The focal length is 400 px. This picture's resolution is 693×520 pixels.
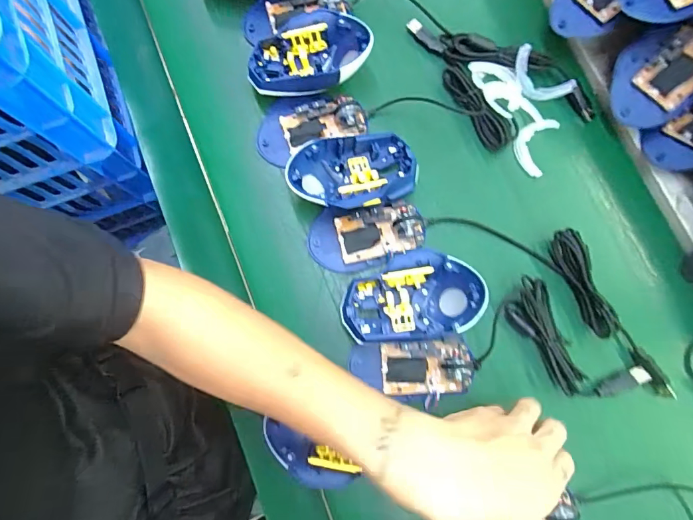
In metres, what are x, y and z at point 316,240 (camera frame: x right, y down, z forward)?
(-0.028, -0.018, 0.389)

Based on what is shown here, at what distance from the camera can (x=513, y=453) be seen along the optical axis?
262 millimetres

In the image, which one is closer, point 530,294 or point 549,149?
point 530,294

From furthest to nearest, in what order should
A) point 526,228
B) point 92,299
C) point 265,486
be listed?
point 526,228 → point 265,486 → point 92,299

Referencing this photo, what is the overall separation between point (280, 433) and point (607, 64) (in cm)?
48.1

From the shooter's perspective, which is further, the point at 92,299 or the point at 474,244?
the point at 474,244

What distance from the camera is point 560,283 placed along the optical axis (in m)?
0.37

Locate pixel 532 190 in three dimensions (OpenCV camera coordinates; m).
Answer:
(0.183, -0.067, 0.399)

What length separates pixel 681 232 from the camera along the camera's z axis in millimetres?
387

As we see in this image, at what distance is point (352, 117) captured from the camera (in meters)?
0.40

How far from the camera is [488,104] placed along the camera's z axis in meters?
0.39

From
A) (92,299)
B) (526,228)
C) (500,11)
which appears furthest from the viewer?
(500,11)

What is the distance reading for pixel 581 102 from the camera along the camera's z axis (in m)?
0.41

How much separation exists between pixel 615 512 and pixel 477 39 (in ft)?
1.50

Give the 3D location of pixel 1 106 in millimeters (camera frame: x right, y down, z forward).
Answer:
(-271, -120, 321)

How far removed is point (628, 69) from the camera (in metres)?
0.38

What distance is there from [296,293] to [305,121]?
170mm

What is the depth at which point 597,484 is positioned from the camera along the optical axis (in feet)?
1.11

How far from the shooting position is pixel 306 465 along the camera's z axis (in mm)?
321

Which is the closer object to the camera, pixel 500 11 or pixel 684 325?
pixel 684 325

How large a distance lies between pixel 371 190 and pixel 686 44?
0.31 m

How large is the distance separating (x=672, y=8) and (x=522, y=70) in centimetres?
11.8

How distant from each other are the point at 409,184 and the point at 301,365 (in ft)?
0.65
